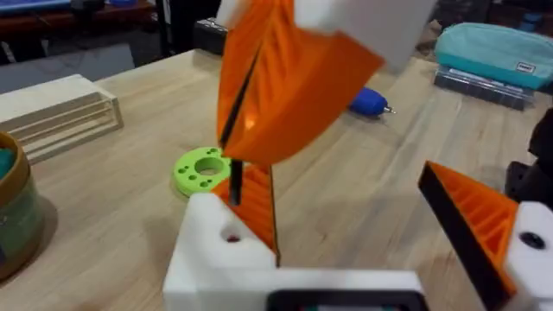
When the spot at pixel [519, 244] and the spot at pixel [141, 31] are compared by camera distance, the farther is the spot at pixel [141, 31].
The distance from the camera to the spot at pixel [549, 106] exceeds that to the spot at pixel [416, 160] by 19.9 cm.
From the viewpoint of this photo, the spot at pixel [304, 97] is 8.3 cm away.
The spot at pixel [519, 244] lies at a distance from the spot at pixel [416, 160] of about 40.0 cm.
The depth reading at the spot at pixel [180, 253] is 13.6 cm.
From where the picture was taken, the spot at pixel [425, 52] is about 151.2 cm away.
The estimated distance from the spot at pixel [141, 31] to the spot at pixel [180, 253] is 371.5 cm.
